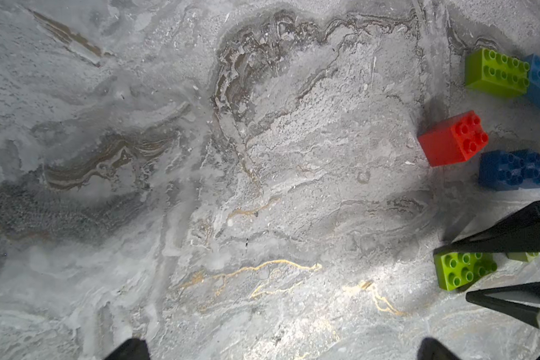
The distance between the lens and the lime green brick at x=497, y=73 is 29 centimetres.
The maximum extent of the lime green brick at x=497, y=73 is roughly 7 centimetres.
